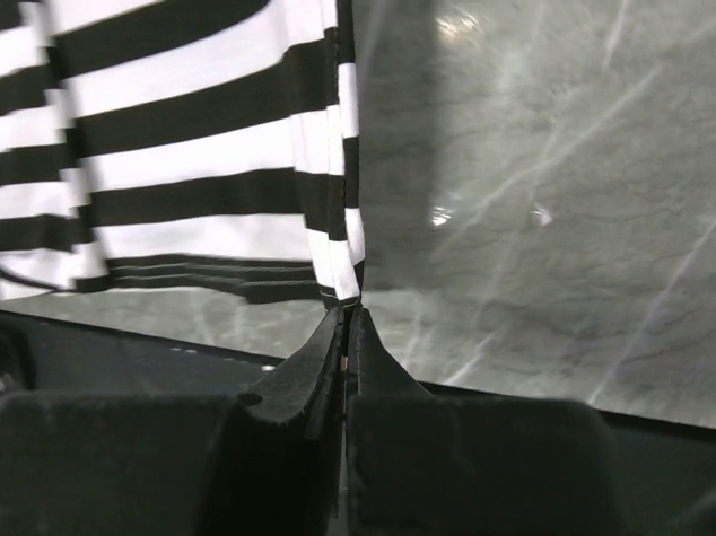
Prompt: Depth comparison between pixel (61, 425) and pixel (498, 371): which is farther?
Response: Pixel (498, 371) is farther.

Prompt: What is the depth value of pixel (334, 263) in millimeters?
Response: Pixel (334, 263) sits about 153 millimetres away.

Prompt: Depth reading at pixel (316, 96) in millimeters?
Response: Close to 156 millimetres.

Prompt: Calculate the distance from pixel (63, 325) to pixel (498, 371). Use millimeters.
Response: About 278 millimetres.

